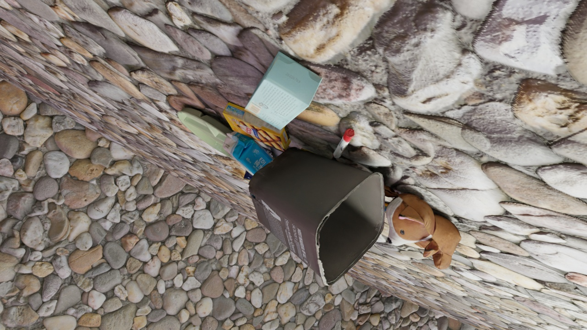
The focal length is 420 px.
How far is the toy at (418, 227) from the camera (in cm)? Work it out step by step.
Edges: (385, 209), (456, 246)
Actual size ≈ 17.0 cm
Size in the image = √((456 - 385)² + (246 - 209)²) = 80 px
Depth = focal length × actual size / size in the image = 420 × 17.0 / 80 = 89.2 cm
